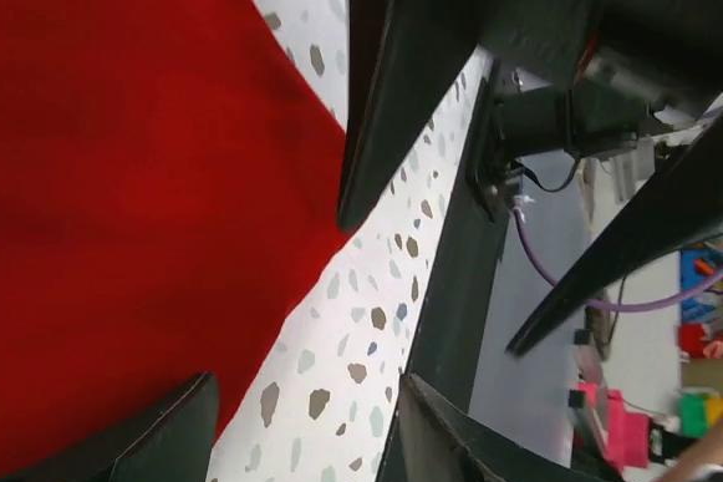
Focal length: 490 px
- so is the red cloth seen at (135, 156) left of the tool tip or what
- yes
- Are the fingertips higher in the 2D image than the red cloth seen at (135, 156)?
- no
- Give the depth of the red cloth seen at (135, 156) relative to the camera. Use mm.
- 166 mm
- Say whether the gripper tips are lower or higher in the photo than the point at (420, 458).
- higher
